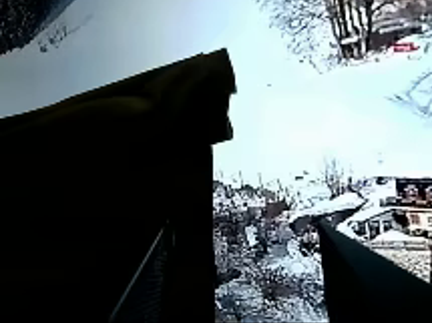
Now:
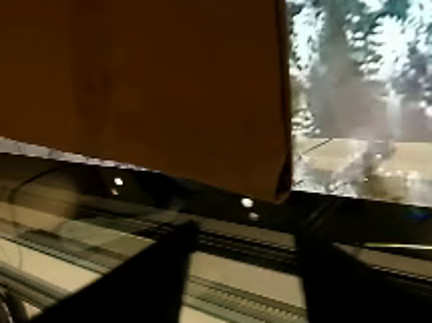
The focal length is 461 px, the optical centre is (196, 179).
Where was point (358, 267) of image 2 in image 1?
on the gripper
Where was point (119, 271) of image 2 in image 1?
on the gripper
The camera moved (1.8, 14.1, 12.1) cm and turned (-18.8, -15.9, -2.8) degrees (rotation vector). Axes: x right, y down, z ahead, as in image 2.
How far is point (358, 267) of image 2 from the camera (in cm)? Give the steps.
Match in image 1: it moves with the camera, so can't triangulate
Depth ≈ 12.4 cm
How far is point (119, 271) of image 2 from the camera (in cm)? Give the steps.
Match in image 1: it moves with the camera, so can't triangulate
Depth ≈ 12.1 cm
